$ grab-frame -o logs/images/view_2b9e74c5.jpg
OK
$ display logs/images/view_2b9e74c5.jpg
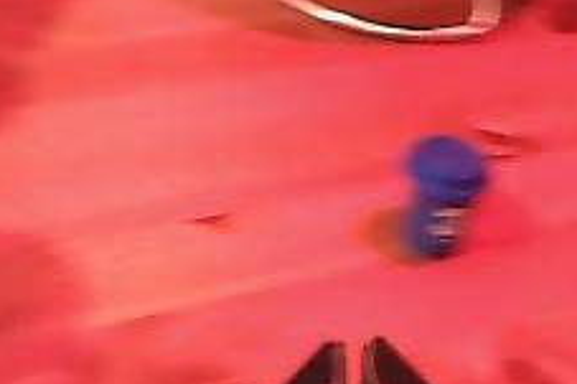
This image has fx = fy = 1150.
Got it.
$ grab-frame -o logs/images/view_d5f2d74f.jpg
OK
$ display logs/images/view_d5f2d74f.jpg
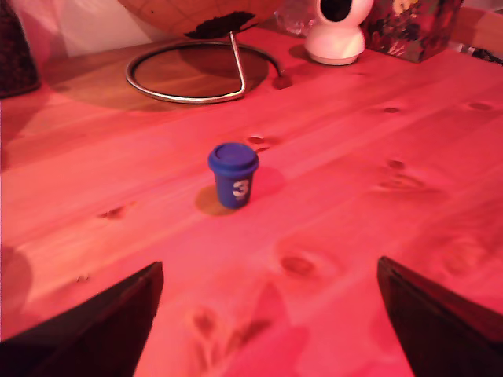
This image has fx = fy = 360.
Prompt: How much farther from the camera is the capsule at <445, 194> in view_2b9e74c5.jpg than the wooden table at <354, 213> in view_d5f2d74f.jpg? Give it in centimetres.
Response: 16.5 cm.

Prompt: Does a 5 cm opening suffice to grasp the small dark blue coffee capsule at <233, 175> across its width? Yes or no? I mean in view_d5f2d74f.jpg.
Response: Yes.

